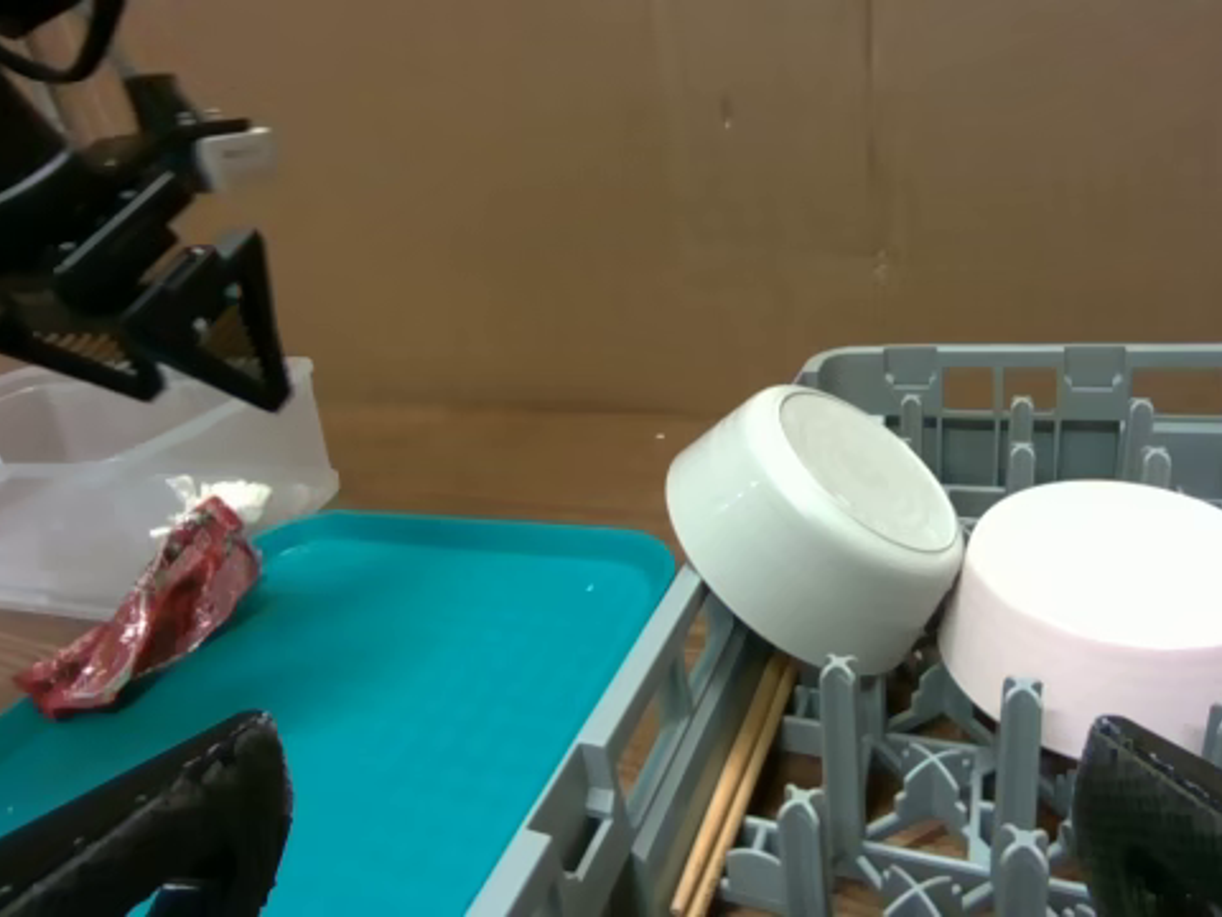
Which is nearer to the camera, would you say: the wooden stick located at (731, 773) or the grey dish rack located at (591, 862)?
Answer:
the grey dish rack
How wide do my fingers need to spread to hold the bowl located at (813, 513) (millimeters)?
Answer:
Maybe 99 millimeters.
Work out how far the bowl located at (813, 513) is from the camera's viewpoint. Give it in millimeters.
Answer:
267 millimeters, roughly.
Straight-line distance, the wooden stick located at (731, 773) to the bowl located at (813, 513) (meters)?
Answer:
I'd say 0.099 meters.
